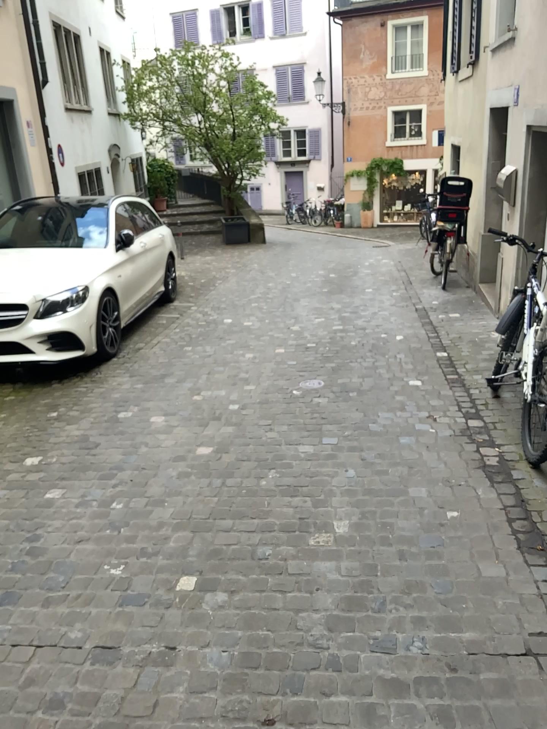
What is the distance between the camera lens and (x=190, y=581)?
244cm

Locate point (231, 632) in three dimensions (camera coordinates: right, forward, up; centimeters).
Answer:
(-15, 214, -97)

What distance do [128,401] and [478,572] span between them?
2886 mm

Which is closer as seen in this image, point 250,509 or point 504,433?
point 250,509

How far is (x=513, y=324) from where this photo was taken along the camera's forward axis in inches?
143

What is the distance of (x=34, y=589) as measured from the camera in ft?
8.03

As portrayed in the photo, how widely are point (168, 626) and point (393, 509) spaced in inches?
46.4

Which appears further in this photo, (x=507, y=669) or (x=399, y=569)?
(x=399, y=569)

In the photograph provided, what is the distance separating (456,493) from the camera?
2965 mm

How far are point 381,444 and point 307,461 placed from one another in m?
0.47

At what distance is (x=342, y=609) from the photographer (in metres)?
2.22

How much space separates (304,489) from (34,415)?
7.55 ft

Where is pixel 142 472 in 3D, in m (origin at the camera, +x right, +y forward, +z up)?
(-0.72, 3.40, -0.65)

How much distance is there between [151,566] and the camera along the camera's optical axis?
255 cm

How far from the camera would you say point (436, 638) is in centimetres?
206

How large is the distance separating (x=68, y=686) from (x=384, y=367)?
3505 mm

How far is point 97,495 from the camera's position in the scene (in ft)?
10.4

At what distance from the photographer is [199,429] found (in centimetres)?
394

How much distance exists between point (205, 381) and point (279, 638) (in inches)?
115

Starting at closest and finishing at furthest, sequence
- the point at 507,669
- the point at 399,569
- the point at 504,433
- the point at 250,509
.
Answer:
the point at 507,669
the point at 399,569
the point at 250,509
the point at 504,433

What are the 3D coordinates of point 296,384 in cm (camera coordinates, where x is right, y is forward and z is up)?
(18, 468, -21)

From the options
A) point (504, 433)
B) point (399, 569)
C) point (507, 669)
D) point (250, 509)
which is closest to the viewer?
point (507, 669)
